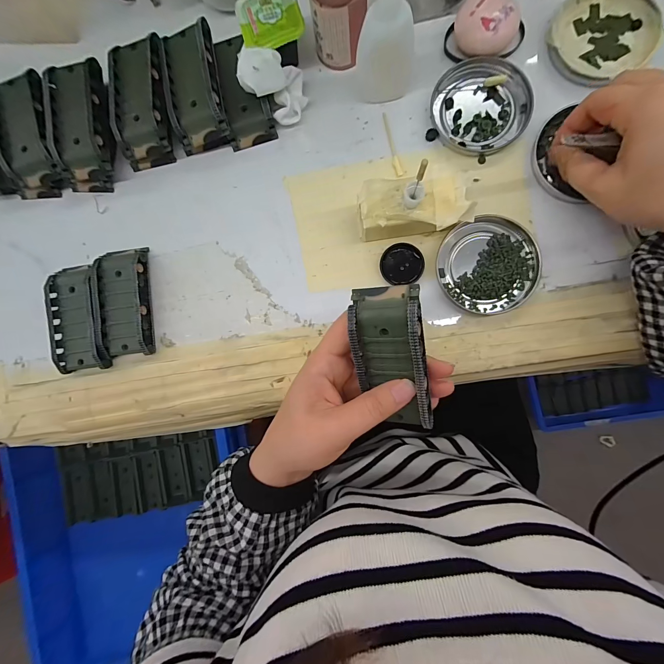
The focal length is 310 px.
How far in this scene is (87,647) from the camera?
0.537 meters

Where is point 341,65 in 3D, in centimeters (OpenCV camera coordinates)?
(0.8, -23.5, 27.7)

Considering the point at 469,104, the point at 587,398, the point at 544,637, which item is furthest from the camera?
the point at 587,398

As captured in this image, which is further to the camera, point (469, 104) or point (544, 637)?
point (469, 104)

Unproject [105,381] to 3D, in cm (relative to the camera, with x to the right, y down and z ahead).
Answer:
(-20.5, 4.5, 28.3)

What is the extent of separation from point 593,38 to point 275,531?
47.6cm

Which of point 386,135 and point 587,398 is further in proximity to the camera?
point 587,398

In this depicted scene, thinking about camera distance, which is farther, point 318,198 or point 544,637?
point 318,198

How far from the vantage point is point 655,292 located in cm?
21.2

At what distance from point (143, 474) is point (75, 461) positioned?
123 millimetres

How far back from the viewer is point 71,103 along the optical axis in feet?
0.889

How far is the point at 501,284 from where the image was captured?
9.93 inches

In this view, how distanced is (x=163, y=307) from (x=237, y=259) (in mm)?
82

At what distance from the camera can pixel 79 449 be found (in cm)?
53.6

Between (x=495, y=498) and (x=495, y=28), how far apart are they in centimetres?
35.4

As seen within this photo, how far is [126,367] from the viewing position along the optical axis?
0.930 ft

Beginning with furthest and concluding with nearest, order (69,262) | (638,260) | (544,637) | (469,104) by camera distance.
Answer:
(69,262)
(469,104)
(638,260)
(544,637)

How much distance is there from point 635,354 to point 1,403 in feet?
1.843

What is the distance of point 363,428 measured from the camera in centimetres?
18.8

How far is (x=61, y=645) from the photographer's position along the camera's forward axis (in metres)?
0.508

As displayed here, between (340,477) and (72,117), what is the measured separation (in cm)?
42.3

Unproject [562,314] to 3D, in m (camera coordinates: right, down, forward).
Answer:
(0.183, -0.014, 0.249)

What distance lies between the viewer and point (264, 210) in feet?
0.924
